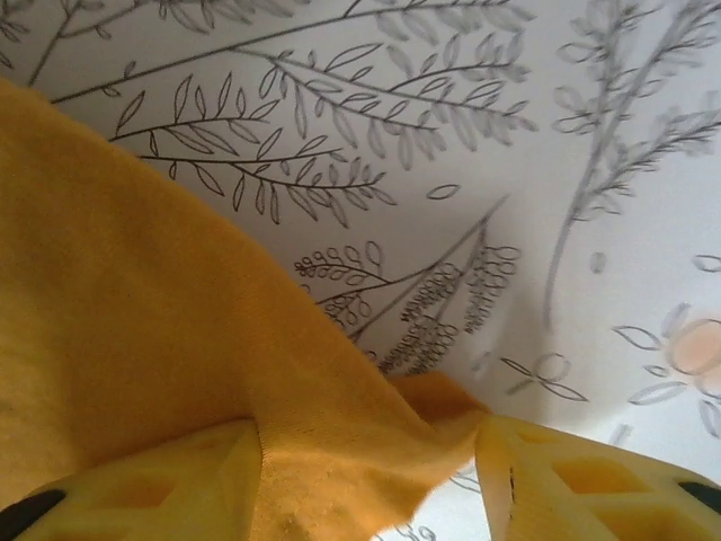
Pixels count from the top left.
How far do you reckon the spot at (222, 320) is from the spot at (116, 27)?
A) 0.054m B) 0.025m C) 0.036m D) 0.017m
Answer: A) 0.054m
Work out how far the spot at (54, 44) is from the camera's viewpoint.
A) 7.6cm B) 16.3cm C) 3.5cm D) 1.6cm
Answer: A) 7.6cm
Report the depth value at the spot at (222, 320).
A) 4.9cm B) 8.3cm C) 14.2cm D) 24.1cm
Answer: B) 8.3cm
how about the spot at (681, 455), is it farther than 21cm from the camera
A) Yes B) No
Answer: B) No
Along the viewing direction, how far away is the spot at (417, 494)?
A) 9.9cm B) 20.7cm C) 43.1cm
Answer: A) 9.9cm
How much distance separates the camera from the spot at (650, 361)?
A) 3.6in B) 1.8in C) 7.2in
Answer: A) 3.6in
